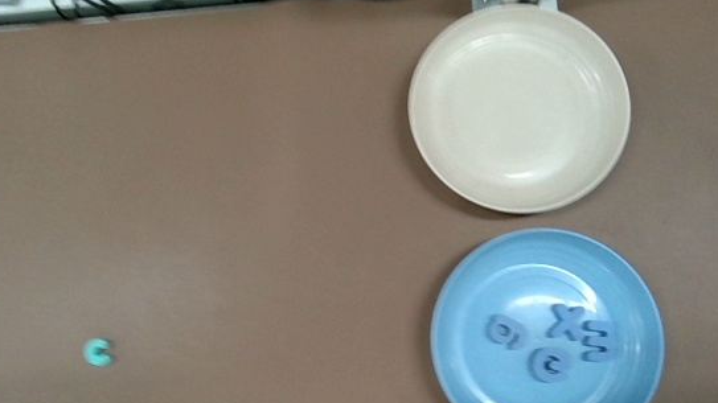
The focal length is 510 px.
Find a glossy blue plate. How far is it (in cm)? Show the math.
Pixel: (549, 342)
Edge pixels: (431, 342), (663, 342)
Span in the image = 663 - 431 = 232 px
True span ~ 19.6 cm
Distance from the camera = focal length * true span / span in the image = 510 * 19.6 / 232 = 43.1 cm
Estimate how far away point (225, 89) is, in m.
0.508
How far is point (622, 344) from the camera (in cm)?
44.9
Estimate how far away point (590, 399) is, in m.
0.447
